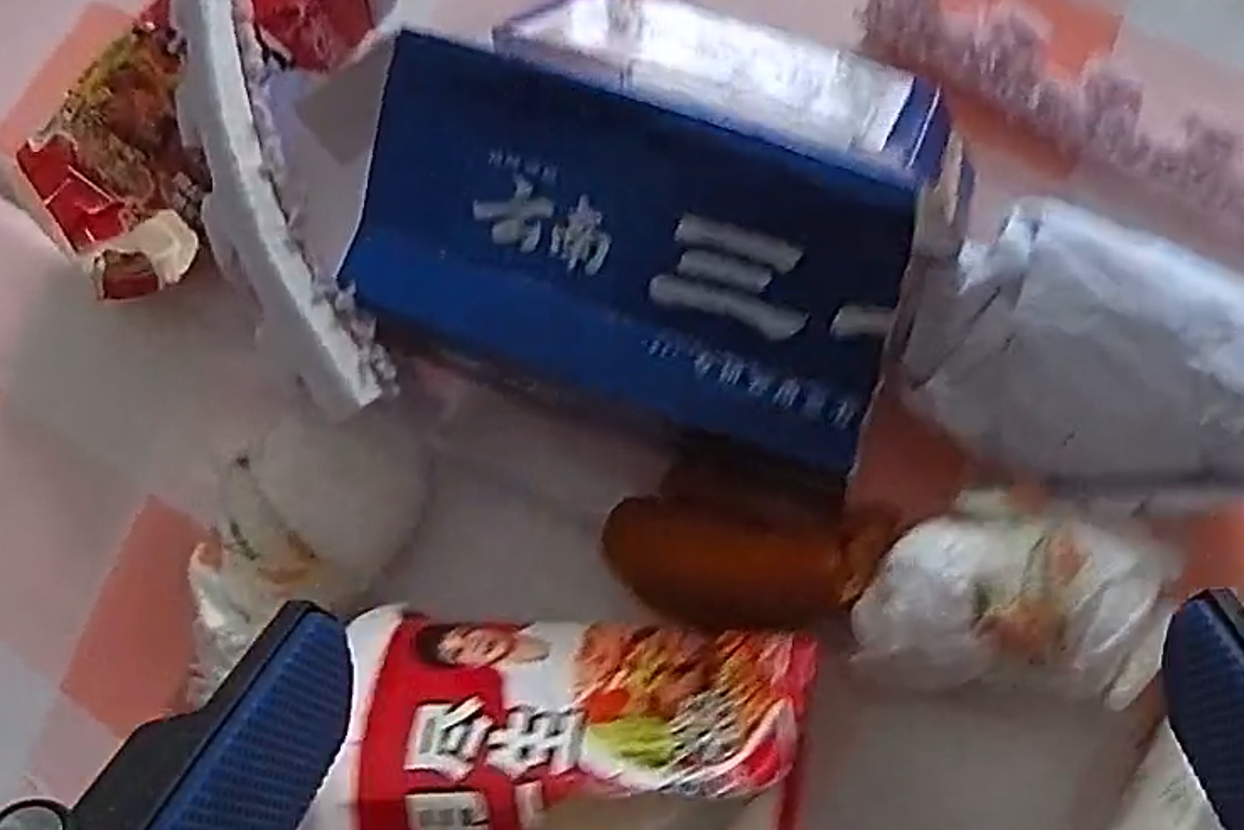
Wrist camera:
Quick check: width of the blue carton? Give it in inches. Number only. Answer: 2.3
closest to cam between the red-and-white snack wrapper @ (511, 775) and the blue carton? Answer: red-and-white snack wrapper
